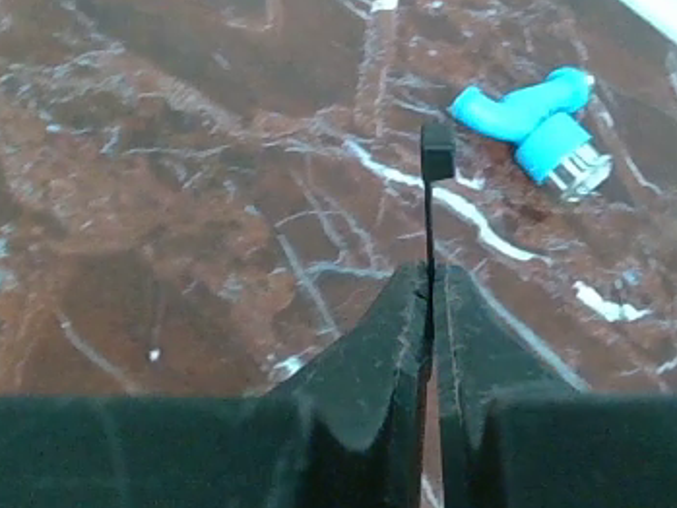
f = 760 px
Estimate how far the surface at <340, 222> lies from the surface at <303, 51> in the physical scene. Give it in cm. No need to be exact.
The real-world distance between the surface at <303, 51> and the surface at <340, 222> is approximately 9 cm.

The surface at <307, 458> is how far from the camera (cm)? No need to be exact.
The surface at <307, 458> lies at roughly 4 cm from the camera.

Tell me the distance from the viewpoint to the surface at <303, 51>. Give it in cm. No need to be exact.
The camera sees the surface at <303, 51> at a depth of 37 cm.

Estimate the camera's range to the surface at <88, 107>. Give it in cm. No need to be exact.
From the lens, the surface at <88, 107> is about 30 cm away.

